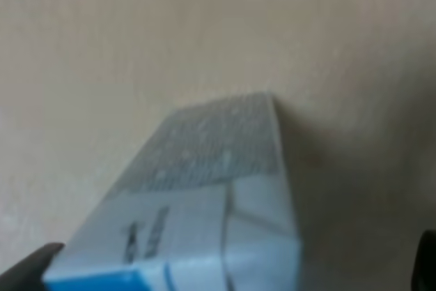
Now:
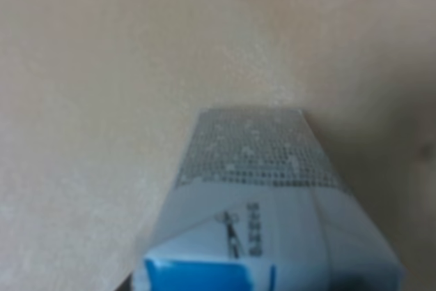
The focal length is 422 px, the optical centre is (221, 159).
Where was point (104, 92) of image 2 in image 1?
[114, 88]
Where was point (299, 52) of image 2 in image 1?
[339, 38]
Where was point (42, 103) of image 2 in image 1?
[45, 101]
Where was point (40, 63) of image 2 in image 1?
[42, 56]
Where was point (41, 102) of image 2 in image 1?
[44, 99]
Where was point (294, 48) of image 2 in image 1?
[333, 34]
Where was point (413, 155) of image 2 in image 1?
out of view
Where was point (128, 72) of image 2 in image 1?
[141, 65]
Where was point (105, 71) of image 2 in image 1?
[115, 64]
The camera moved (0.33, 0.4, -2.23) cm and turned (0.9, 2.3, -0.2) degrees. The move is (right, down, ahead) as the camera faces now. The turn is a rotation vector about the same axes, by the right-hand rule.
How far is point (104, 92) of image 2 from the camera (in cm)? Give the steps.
Match in image 1: (114, 88)
Lens distortion: small
With the camera's turn undone = (114, 88) rotated by (-0.9, -2.3, 0.2) degrees = (96, 94)
Parallax in x = 96 - 104 = -8 px, too small to triangulate
Depth by eye: about 17.7 cm
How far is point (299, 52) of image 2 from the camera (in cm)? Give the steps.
Match in image 1: (339, 38)
Lens distortion: small
With the camera's turn undone = (339, 38) rotated by (-0.9, -2.3, 0.2) degrees = (321, 47)
Parallax in x = 321 - 299 = 22 px
Pixels from centre = 321 - 221 = 100 px
Depth = (focal length * move right - pixels from centre * move ahead) / parallax = (422 * 0.33 - 100 * (-2.23)) / 22 = (139.26 - (-223)) / 22 = 362.26 / 22 = 16.5 cm
